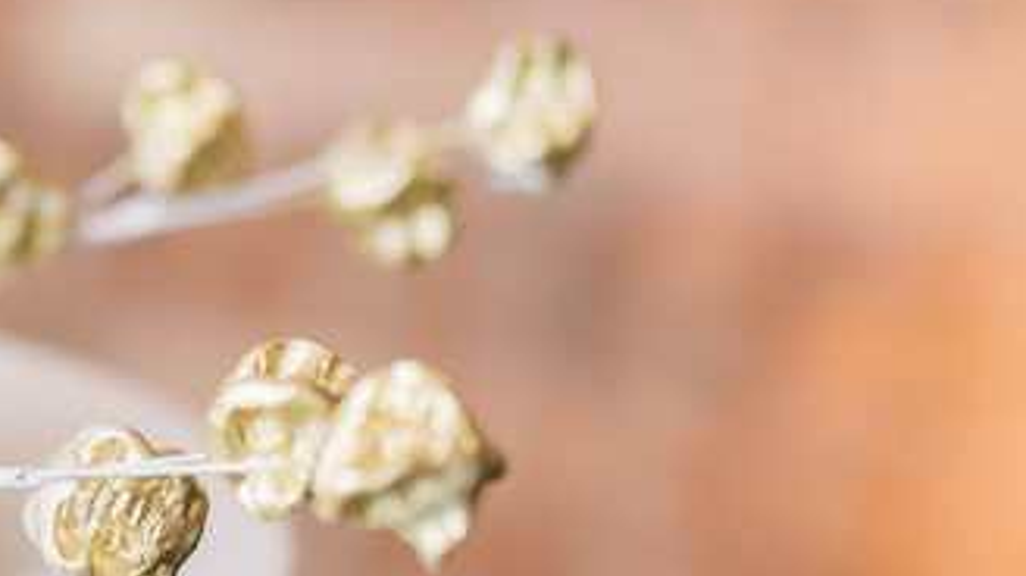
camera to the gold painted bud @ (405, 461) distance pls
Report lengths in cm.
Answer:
Around 52.9 cm.
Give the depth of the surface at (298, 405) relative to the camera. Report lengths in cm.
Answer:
Around 53.9 cm.
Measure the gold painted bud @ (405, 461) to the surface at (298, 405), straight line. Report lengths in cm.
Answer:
Around 1.6 cm.
